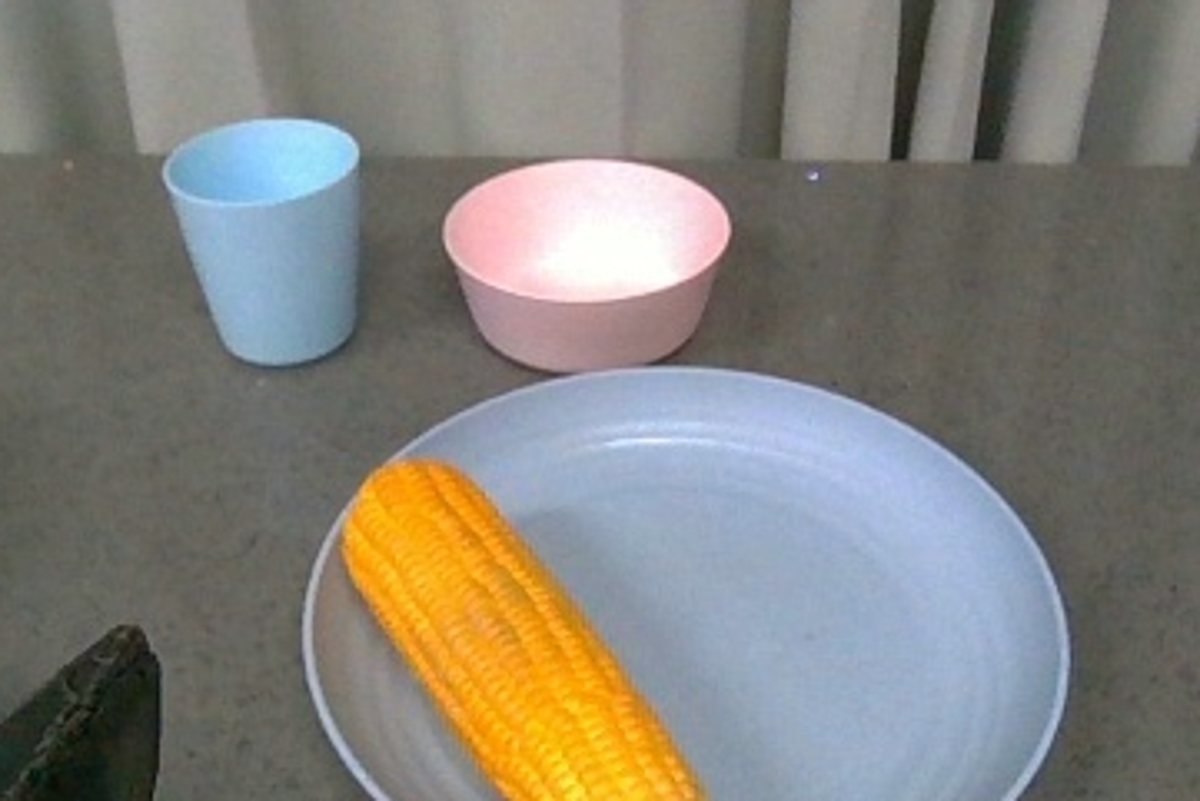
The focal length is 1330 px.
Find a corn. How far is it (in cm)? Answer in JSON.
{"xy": [520, 676], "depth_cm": 34.6}
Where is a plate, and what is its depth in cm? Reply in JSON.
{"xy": [859, 613], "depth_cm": 42.5}
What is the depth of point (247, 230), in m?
0.503
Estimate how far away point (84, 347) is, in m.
0.565
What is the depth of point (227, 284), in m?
0.525
